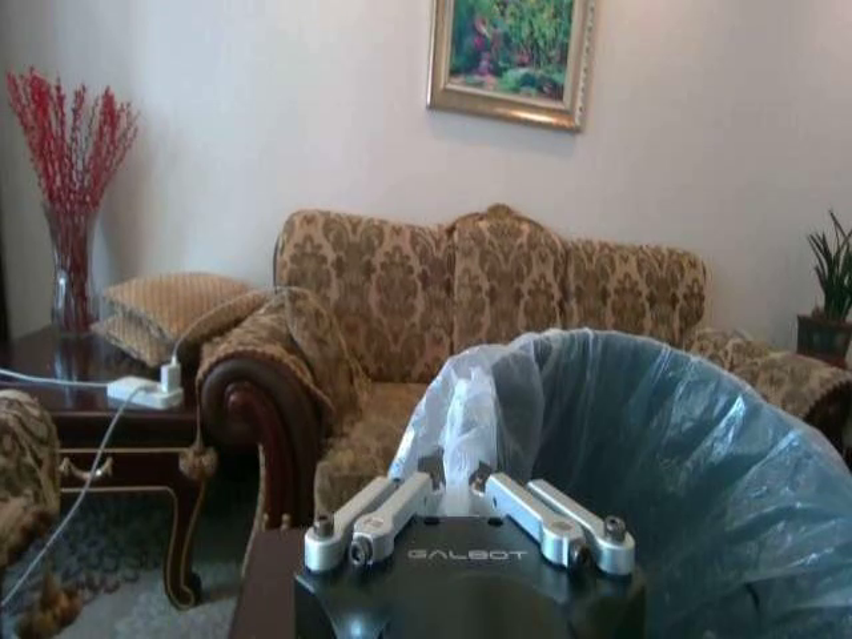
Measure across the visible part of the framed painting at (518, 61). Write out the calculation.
Real size ≈ 80.4 cm
Edges: (432, 55), (588, 66)
Size in pixels = √((588 − 432)² + (66 − 55)²) = 156 px
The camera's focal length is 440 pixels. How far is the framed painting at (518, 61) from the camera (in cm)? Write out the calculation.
Distance from the camera = focal length × real size / size in pixels = 440 × 80.4 / 156 = 226.8 cm
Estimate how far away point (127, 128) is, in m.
1.857
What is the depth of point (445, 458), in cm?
21.4
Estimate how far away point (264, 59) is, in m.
1.942
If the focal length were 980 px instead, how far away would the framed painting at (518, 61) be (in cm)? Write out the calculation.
Distance from the camera = focal length × real size / size in pixels = 980 × 80.4 / 156 = 505.1 cm
